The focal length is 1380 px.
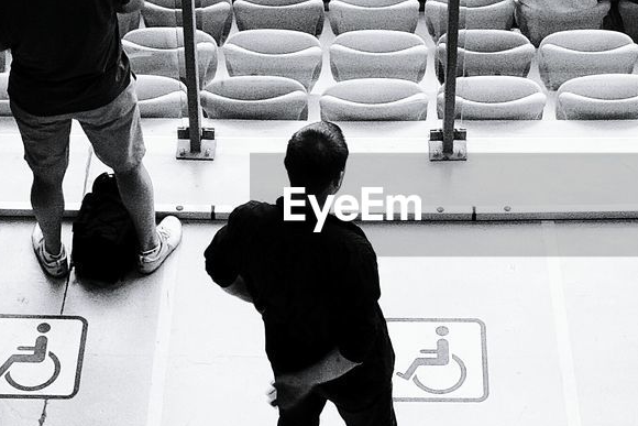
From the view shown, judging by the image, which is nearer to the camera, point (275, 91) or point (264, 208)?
point (264, 208)

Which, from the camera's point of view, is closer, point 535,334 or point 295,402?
point 295,402

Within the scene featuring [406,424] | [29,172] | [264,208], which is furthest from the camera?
[29,172]

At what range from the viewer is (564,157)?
532 centimetres

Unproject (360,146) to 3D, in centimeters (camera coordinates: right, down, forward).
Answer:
(16, -26, 546)

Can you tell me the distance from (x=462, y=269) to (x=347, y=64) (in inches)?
47.4

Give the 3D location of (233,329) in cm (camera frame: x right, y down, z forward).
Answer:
(-28, 39, 473)

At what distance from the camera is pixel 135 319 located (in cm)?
479

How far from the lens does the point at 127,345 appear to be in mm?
4698

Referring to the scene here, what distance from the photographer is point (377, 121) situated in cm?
560

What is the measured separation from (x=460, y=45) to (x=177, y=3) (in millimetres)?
1161

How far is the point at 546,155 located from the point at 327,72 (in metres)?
1.23

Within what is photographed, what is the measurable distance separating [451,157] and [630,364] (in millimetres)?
1239

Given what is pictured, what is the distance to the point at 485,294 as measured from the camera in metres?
4.81

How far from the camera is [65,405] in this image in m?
4.50

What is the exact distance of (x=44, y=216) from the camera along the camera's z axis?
4.79 m

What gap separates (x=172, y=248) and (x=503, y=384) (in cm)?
132

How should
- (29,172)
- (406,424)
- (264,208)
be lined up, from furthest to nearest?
(29,172) → (406,424) → (264,208)

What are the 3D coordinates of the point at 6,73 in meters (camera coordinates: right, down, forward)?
(-1.33, -0.60, 6.09)

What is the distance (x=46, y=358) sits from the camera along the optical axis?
4.65 metres

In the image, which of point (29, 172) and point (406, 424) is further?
point (29, 172)

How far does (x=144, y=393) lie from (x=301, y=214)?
1429 mm

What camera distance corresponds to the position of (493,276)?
16.0 ft
